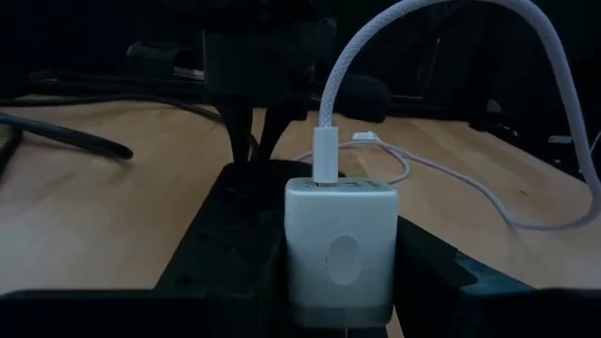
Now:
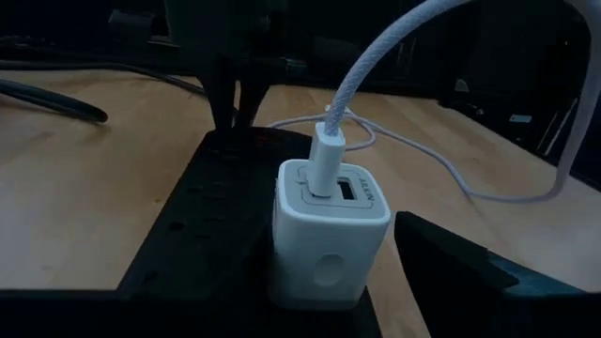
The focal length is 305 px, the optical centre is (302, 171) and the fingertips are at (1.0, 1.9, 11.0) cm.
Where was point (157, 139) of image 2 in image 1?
[182, 178]
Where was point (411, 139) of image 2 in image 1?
[445, 165]
